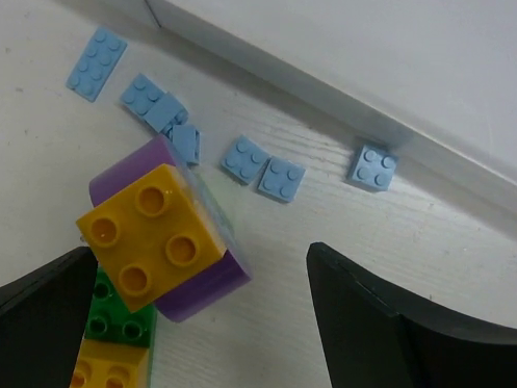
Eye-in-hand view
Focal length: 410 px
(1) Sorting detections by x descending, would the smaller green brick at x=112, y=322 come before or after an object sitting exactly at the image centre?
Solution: after
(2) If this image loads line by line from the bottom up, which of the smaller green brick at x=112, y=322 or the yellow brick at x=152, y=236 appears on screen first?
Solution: the smaller green brick
